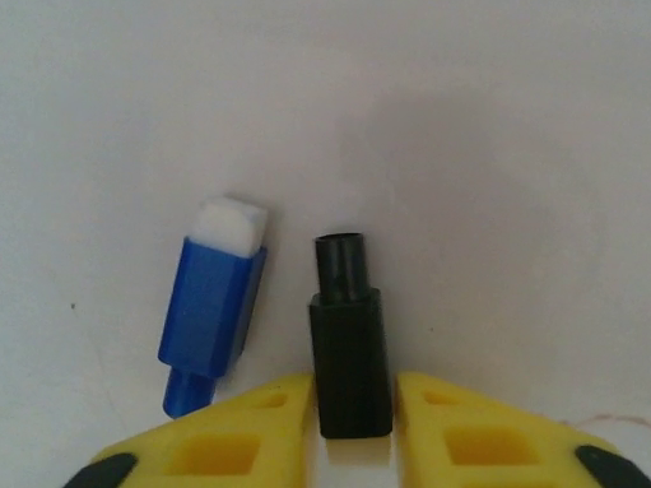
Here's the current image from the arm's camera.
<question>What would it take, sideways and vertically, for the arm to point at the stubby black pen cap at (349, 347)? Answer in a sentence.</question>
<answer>The alignment correction needed for the stubby black pen cap at (349, 347) in the gripper's own frame is 1 mm left and 14 mm up.</answer>
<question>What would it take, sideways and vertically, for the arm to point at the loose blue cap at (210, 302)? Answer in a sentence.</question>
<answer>The alignment correction needed for the loose blue cap at (210, 302) in the gripper's own frame is 25 mm left and 21 mm up.</answer>
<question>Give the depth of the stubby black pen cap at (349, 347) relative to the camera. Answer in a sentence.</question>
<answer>The range from the camera to the stubby black pen cap at (349, 347) is 86 mm.</answer>
